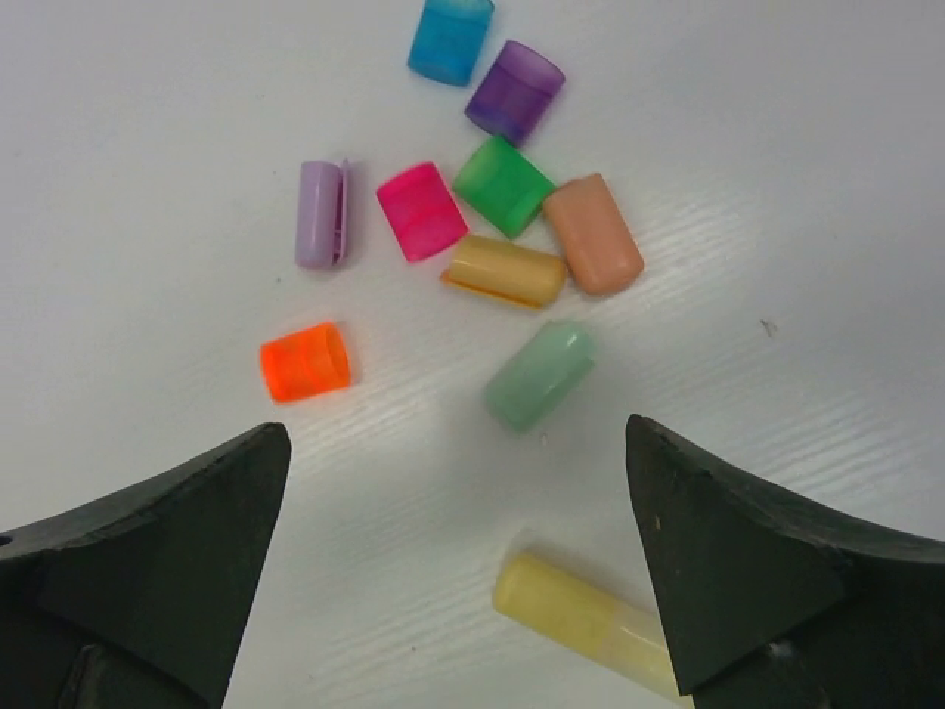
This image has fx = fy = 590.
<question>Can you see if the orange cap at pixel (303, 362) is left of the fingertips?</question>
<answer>yes</answer>
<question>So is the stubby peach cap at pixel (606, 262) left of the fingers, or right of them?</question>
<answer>right</answer>
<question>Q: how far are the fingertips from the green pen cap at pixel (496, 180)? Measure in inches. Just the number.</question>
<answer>4.1</answer>
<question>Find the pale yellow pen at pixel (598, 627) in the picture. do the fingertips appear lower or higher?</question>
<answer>higher</answer>
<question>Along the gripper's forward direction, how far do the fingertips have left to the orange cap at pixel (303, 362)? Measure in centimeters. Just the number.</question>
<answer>6.3</answer>
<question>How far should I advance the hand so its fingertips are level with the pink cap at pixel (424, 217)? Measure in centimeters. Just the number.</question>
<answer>10.0</answer>
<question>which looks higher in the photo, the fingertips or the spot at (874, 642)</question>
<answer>the fingertips</answer>
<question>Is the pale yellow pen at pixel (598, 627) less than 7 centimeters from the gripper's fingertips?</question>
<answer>no</answer>
